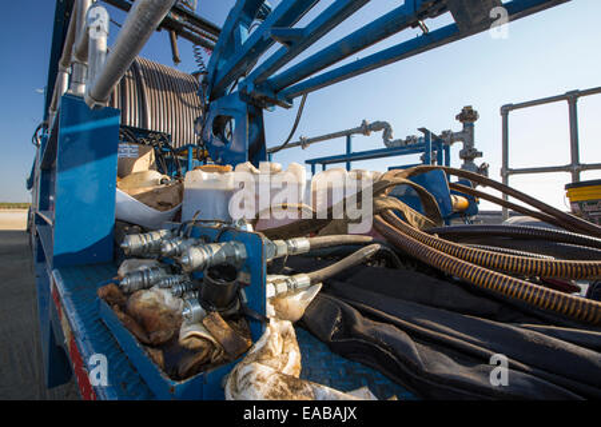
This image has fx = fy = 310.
What's the distance from my viewpoint to the metal hose fitting @ (213, 255)? Give it in cm. Digits only.
=> 66.4
Of the braided hose @ (508, 251) and the blue painted steel tube @ (374, 62), is the latter farther from the camera? Write 1 for yes and 0 for no.
=> 1
How far back from the lens is the steel pipe @ (96, 40)? Give it in cm. Digits only.
=> 101.6
Please estimate how far the metal hose fitting @ (213, 255) lies from the blue painted steel tube @ (374, 62). Give it in cm. Digits only.
=> 174.9
Which is closer to the camera if you compare pixel (100, 178) and pixel (317, 334)?
=> pixel (317, 334)
is pixel (374, 211) closer than 50 cm to the camera
Write 1 for yes and 0 for no.
=> 0
